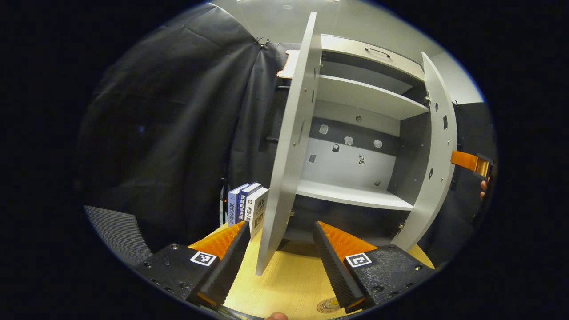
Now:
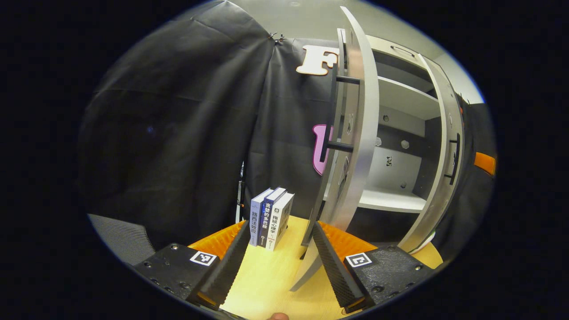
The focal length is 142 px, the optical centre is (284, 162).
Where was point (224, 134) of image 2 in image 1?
[208, 135]
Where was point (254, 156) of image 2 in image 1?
[236, 154]
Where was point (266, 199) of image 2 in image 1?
[241, 191]
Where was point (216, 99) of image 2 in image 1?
[201, 103]
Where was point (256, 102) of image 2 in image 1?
[238, 104]
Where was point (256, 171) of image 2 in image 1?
[237, 168]
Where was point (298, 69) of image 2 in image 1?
[278, 74]
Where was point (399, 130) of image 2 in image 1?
[372, 130]
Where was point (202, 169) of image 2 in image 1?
[188, 165]
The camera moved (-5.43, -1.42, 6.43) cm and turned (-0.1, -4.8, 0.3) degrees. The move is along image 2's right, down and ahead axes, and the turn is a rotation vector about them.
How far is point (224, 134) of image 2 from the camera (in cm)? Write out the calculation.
In image 1: (208, 135)
Lens distortion: too large to triangulate
Depth by eye: about 53.8 cm
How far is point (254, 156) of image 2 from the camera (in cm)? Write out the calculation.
In image 1: (236, 154)
Lens distortion: small
With the camera's turn undone = (236, 154) rotated by (0.1, 4.8, -0.3) degrees = (249, 154)
Parallax in x = 249 - 254 = -5 px, too small to triangulate
Depth by eye: about 71.5 cm
